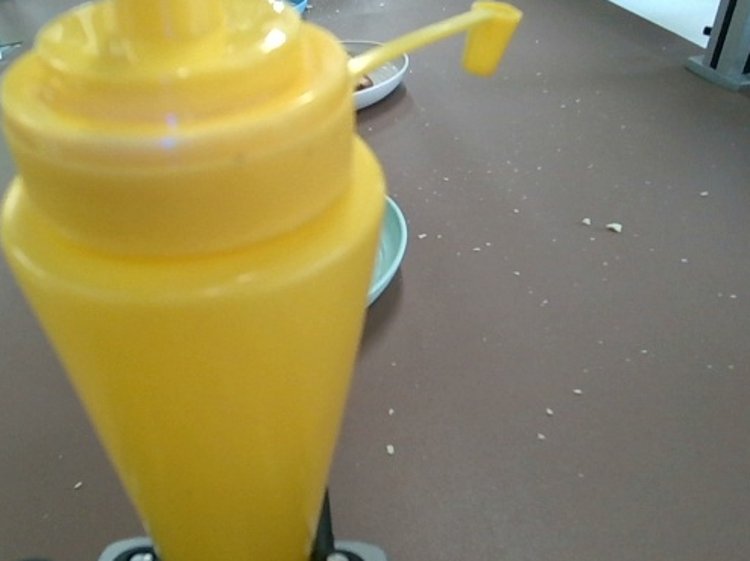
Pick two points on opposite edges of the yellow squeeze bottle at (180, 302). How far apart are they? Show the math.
Physical size ≈ 3.8 cm
Endpoints: (30, 301), (364, 305)
Size in pixels = √((364 − 30)² + (305 − 301)²) = 334 px
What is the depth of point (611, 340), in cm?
30.5
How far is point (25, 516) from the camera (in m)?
0.269
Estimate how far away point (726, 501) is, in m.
0.230
